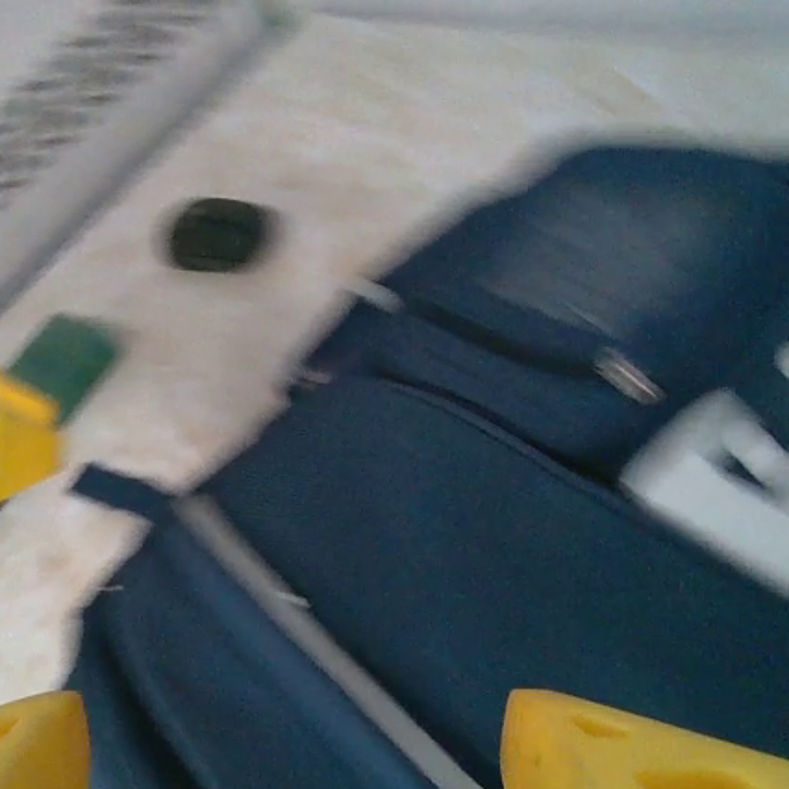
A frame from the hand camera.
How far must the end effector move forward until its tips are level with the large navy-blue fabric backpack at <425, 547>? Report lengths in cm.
Around 14.8 cm to go.

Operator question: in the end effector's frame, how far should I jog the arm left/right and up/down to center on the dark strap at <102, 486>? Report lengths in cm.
In the gripper frame, pointing the fingers straight at the dark strap at <102, 486> calls for a shift of 11.9 cm to the left and 14.8 cm down.

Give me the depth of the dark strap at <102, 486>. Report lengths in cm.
Around 46.2 cm.

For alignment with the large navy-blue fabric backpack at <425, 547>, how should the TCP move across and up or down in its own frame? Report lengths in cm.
In the gripper frame, pointing the fingers straight at the large navy-blue fabric backpack at <425, 547> calls for a shift of 4.7 cm to the right and 6.9 cm down.

